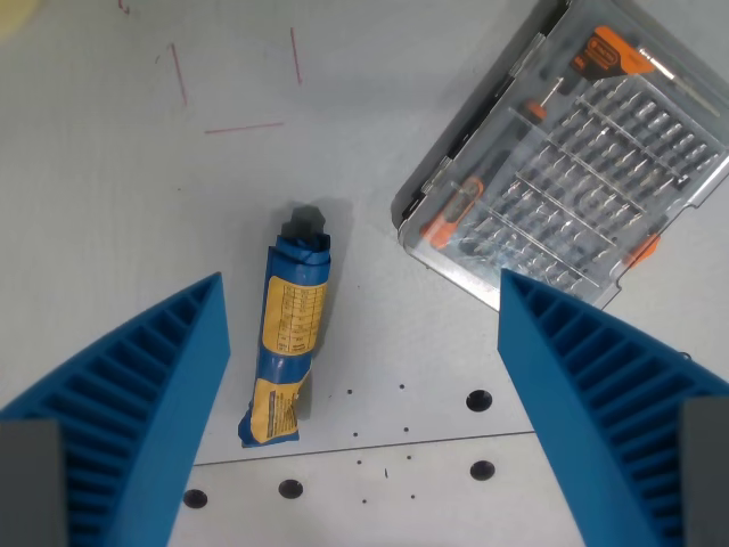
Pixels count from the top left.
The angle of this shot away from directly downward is 25 deg.
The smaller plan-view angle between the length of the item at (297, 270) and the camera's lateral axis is 79 deg.
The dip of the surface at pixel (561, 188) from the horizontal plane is 3 deg.
